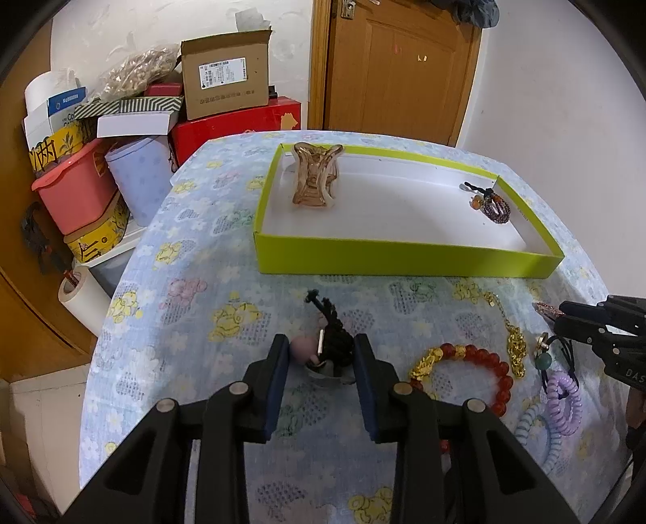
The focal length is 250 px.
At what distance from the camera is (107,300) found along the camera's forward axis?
0.55 metres

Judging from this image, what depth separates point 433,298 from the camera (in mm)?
153

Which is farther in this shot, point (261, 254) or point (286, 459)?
point (261, 254)

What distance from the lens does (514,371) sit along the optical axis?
11.6 centimetres

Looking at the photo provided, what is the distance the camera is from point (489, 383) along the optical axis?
114 mm

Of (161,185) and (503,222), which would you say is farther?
(161,185)

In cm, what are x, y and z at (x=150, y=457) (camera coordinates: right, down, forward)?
(-4.4, 4.7, 4.0)

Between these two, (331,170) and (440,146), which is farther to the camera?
(440,146)

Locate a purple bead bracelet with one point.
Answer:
(496,206)

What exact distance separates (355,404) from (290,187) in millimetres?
195

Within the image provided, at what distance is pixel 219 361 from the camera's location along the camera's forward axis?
0.12 meters

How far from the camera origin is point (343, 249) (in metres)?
0.14

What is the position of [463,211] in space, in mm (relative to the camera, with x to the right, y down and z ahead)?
(154, -70, 226)

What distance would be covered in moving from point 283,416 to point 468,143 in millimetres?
1620

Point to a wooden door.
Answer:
(403, 69)

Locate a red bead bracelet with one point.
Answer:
(483, 360)

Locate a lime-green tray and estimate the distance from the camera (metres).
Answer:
(403, 256), 0.147 metres

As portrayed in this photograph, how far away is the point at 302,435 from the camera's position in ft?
0.32

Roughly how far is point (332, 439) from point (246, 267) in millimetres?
118

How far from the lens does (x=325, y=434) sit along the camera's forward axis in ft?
0.33

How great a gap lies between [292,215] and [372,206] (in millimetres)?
73

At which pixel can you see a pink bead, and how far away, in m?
(304, 349), 0.115 m
